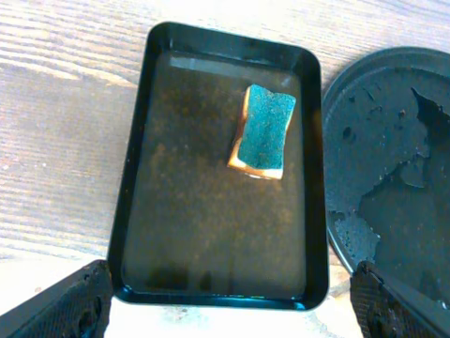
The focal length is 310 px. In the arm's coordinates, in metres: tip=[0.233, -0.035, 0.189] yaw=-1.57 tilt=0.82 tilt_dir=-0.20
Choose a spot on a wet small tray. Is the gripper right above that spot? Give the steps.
Wet small tray: at (220, 244)
Going straight down, the gripper lands at: (185, 276)
Offset right in the image ≈ 0.032 m
Offset up in the image ≈ 0.030 m
Image right, in the arm's axes = (cos(yaw), sin(yaw)) = (cos(-1.57), sin(-1.57)) = (0.001, -1.000)
Image up, in the arm's axes = (-sin(yaw), cos(yaw)) = (1.000, 0.001)
Move = offset right * image right + offset up * image up = 0.032 * (0.001, -1.000) + 0.030 * (1.000, 0.001) = (0.030, -0.032) m
Target = tip + move = (0.233, -0.035) + (0.030, -0.032) = (0.263, -0.067) m
Distance to move = sqrt(0.030^2 + (-0.032)^2) = 0.044 m
Lined up (within 0.02 m)? 0.044 >= 0.02, so no
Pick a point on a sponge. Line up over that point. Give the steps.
Sponge: at (268, 107)
Going straight down, the gripper lands at: (185, 276)
Offset right in the image ≈ 0.074 m
Offset up in the image ≈ 0.168 m
Image right, in the arm's axes = (cos(yaw), sin(yaw)) = (cos(-1.57), sin(-1.57)) = (0.001, -1.000)
Image up, in the arm's axes = (-sin(yaw), cos(yaw)) = (1.000, 0.001)
Move = offset right * image right + offset up * image up = 0.074 * (0.001, -1.000) + 0.168 * (1.000, 0.001) = (0.168, -0.074) m
Target = tip + move = (0.233, -0.035) + (0.168, -0.074) = (0.401, -0.109) m
Distance to move = sqrt(0.168^2 + (-0.074)^2) = 0.184 m
Lined up to begin with (within 0.02 m)? 0.184 >= 0.02, so no
